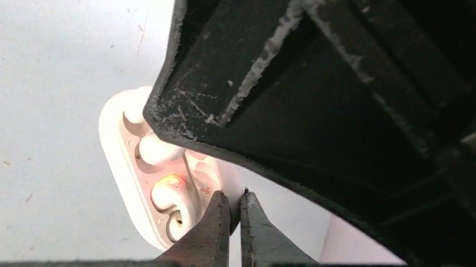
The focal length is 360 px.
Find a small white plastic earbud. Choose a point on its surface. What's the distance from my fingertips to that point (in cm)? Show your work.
Where the fingertips would meet: pixel (236, 198), depth: about 14.9 cm
Small white plastic earbud: pixel (160, 152), depth: about 13.6 cm
Ahead = object depth - fingertip depth = 13.6 - 14.9 = -1.3 cm
Right of the fingertips: about -2.9 cm
Down from the fingertips: about -1.9 cm
Distance = sqrt(ahead^2 + right^2 + down^2) = sqrt((-1.3)^2 + (-2.9)^2 + (-1.9)^2) = 3.7 cm
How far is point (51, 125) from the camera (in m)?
0.325
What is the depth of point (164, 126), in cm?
11.3
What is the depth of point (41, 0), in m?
0.301
